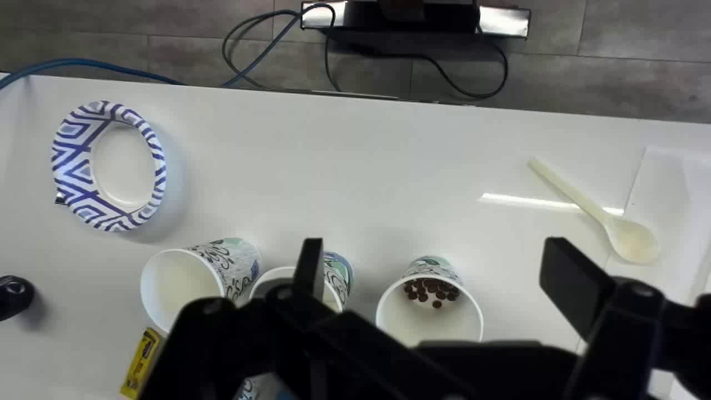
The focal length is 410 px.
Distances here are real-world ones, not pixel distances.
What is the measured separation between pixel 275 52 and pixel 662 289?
1.220 meters

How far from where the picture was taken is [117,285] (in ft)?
1.789

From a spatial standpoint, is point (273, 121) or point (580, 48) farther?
point (580, 48)

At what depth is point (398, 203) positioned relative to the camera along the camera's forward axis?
44.2 centimetres

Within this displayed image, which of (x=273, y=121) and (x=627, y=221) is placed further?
(x=273, y=121)

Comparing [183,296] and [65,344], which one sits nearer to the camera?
[183,296]

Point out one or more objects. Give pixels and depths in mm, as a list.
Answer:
- pale spoon (634, 239): 388 mm
- white counter (356, 161): 445 mm

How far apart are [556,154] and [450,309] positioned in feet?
0.616

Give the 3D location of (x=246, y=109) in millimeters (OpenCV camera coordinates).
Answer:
(-127, -107, 463)

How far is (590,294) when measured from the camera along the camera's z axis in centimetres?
12.9

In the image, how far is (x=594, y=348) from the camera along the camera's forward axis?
0.087 meters

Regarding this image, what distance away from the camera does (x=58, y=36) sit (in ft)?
4.965

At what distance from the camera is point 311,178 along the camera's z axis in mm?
460

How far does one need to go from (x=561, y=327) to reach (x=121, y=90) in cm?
57.2

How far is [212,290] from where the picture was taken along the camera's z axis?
398 mm

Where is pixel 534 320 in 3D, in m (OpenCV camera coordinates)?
(0.185, 0.124, 0.430)

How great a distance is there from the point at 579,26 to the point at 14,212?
1315mm

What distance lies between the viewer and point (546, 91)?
3.800ft
